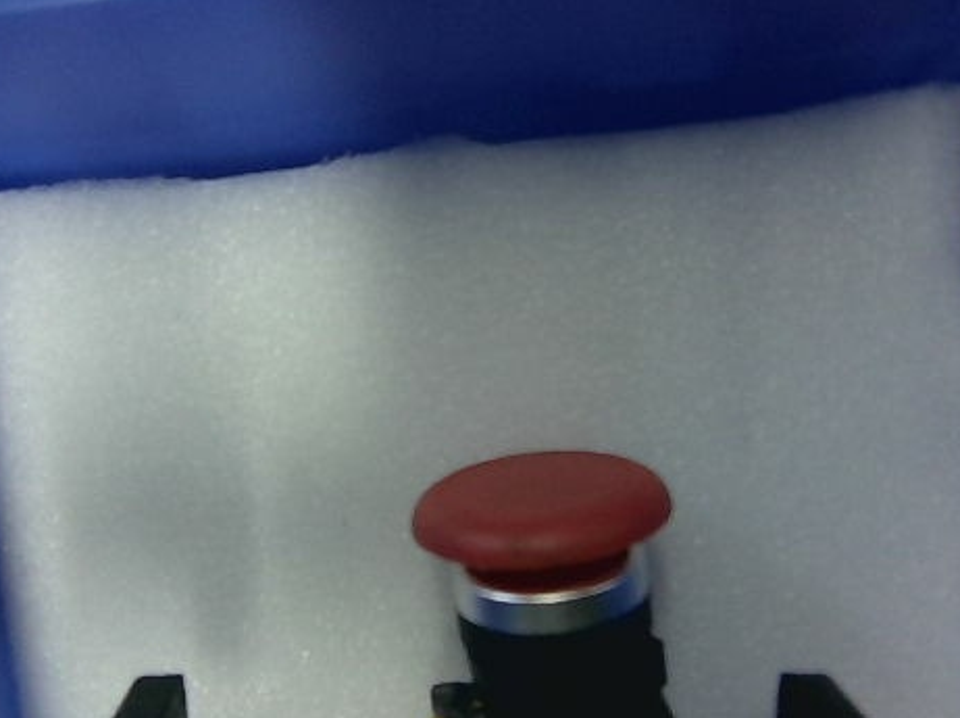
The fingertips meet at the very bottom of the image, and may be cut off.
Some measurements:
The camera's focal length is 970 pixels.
Operator: The gripper needs to line up with the red button; what side-to-side move does that take? Tell me briefly.
Robot: 0.6 cm to the right, roughly.
Operator: Gripper-frame vertical error to the red button? Tell me briefly.
Robot: 3.7 cm up relative to the gripper axis.
